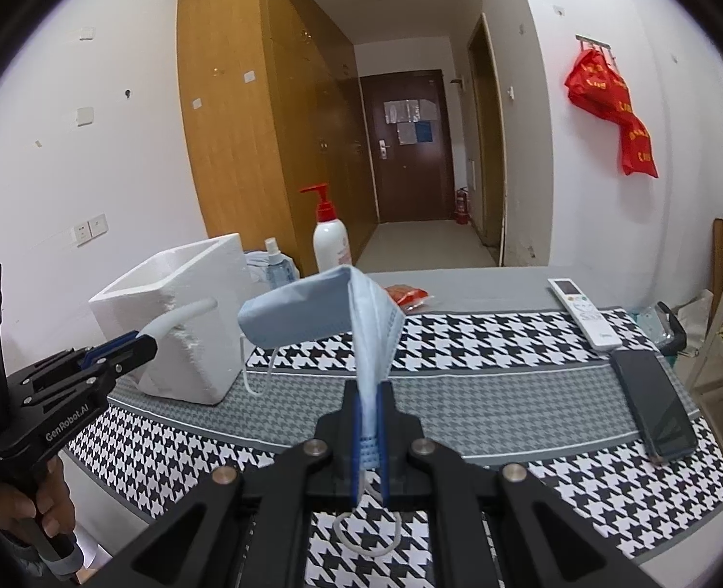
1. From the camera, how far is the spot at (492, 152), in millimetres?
2284 millimetres, roughly.
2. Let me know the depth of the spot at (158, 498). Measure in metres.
About 0.189 metres.
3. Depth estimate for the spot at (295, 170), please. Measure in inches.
Around 59.5 inches.
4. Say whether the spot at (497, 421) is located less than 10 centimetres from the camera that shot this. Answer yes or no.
No.
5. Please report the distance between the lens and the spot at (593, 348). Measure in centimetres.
Roughly 29.1 centimetres from the viewpoint.
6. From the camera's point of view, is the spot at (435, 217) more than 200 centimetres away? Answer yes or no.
Yes.
